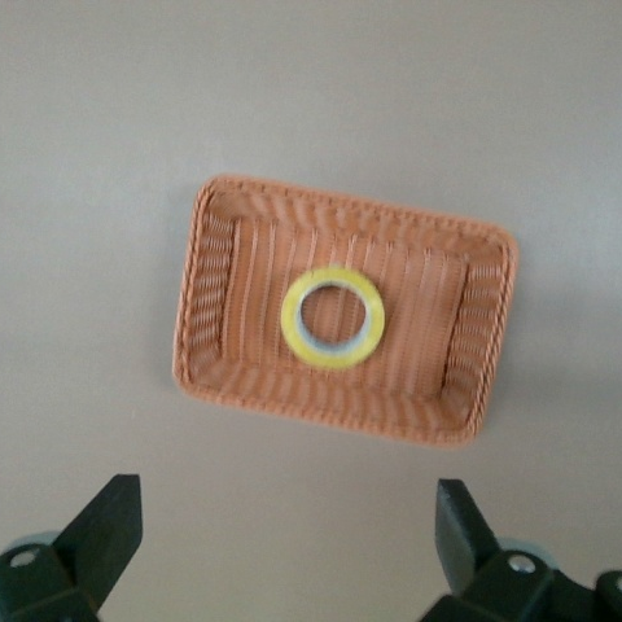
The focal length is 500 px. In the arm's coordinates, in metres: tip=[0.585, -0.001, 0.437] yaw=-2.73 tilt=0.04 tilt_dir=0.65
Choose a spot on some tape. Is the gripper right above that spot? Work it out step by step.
Tape: at (315, 353)
Where the gripper would land: (327, 333)
Offset right in the image ≈ -0.013 m
Offset up in the image ≈ -0.019 m
Image right, in the arm's axes = (cos(yaw), sin(yaw)) = (cos(-2.73), sin(-2.73)) = (-0.916, -0.400)
Image up, in the arm's axes = (-sin(yaw), cos(yaw)) = (0.400, -0.916)
Move = offset right · image right + offset up · image up = -0.013 · (-0.916, -0.400) + (-0.019) · (0.400, -0.916) = (0.004, 0.023) m
Goal = tip + move = (0.585, -0.001) + (0.004, 0.023) = (0.589, 0.022) m
Length of the move = √(0.004² + 0.023²) = 0.023 m
Lined up (within 0.02 m)? 0.023 ≥ 0.02, so no
